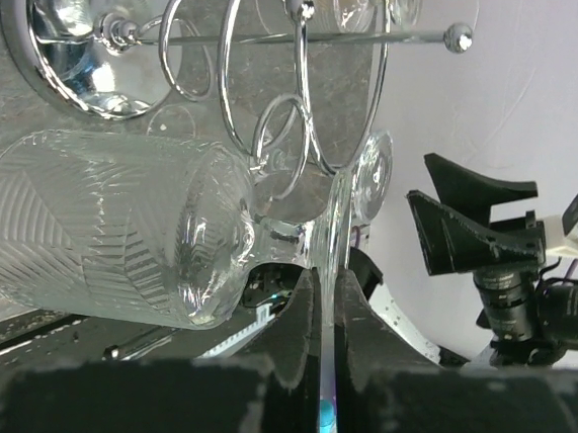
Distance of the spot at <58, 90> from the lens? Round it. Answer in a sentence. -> In camera coordinates, the spot at <58, 90> has a depth of 0.36 m.
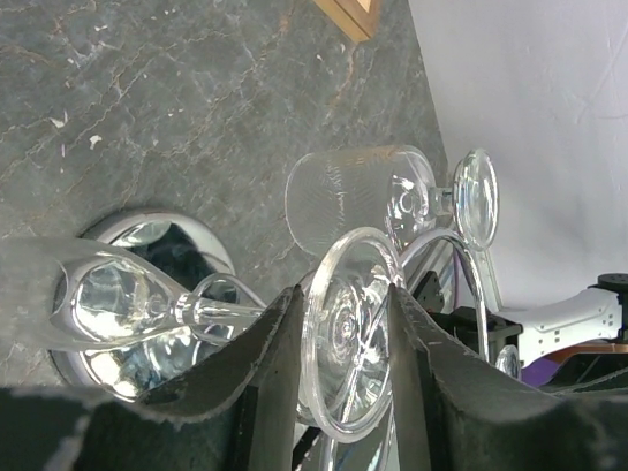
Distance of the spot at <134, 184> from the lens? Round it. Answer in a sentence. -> In camera coordinates, the spot at <134, 184> has a depth of 0.37 m.
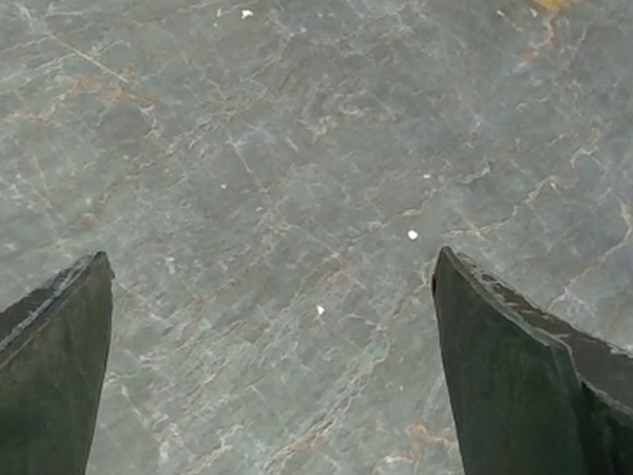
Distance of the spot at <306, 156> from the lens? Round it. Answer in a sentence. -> In camera coordinates, the spot at <306, 156> has a depth of 0.51 m.
